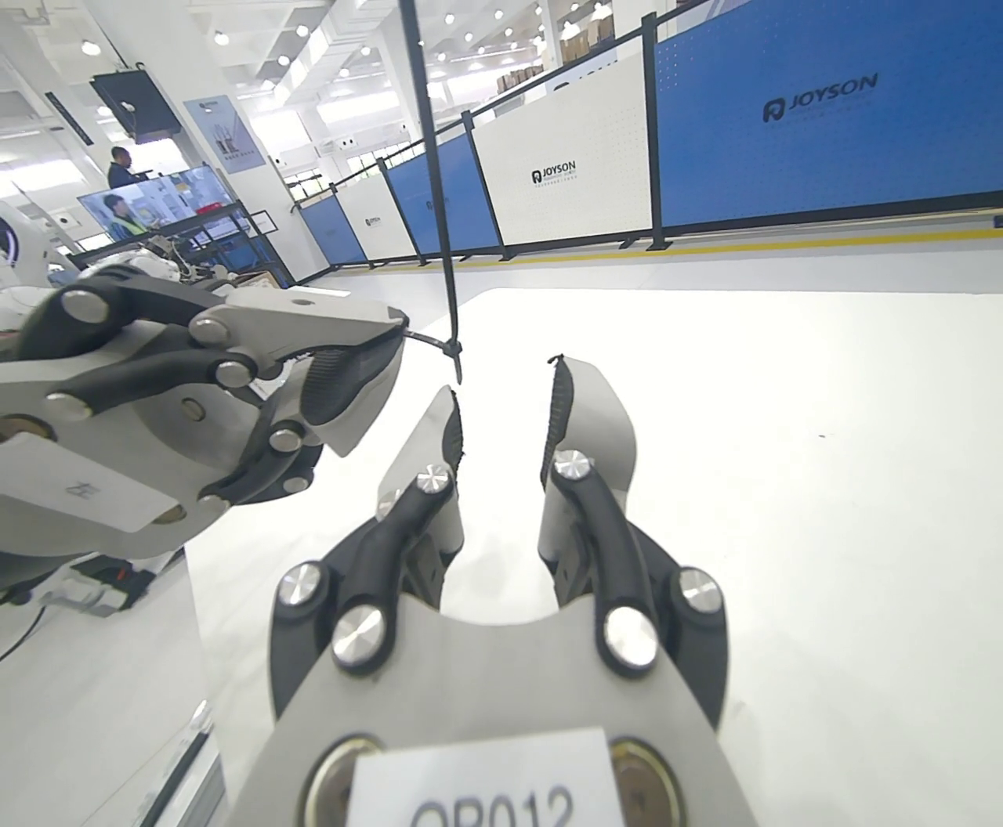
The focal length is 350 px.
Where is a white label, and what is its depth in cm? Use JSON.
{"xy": [555, 779], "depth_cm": 4.3}
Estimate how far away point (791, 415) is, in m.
0.260
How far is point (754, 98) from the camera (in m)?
1.443
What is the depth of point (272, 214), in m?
3.561
